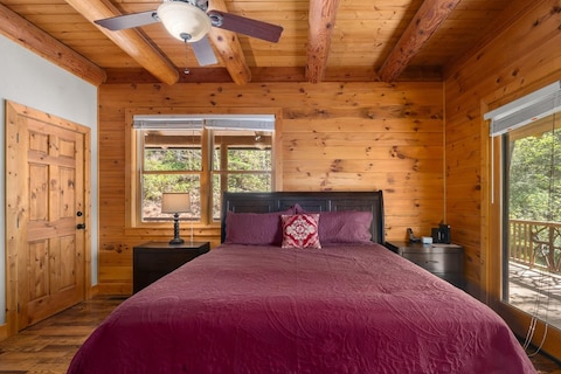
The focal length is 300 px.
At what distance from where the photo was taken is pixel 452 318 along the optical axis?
45.5 inches

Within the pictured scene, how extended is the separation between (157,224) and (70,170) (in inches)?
42.3

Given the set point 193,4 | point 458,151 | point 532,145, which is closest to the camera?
point 193,4

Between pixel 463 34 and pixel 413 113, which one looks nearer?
pixel 463 34

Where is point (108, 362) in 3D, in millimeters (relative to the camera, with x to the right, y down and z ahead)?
(-658, 682, 1177)

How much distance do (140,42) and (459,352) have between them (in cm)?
335

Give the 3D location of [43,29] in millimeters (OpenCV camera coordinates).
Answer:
(-2239, -1487, 3142)

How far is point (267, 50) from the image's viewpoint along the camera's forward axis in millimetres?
3326

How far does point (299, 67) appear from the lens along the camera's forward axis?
3.68 meters

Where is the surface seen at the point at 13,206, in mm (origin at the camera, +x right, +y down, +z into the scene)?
(-2331, 181, 2818)

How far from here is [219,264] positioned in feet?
6.48

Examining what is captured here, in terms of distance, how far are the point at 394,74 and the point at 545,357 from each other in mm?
2937

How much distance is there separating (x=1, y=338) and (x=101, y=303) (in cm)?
94

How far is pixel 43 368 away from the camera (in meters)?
2.14

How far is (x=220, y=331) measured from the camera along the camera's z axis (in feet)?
3.86

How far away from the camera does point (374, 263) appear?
1.98 m

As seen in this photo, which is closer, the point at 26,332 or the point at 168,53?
the point at 26,332

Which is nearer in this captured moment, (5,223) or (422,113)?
(5,223)

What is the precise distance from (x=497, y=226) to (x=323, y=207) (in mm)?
1674

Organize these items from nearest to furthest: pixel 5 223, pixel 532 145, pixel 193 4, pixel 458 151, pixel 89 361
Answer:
pixel 89 361
pixel 193 4
pixel 532 145
pixel 5 223
pixel 458 151

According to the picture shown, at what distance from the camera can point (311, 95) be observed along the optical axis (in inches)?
146

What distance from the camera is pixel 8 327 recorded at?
8.78 ft

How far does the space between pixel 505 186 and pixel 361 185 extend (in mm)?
1440
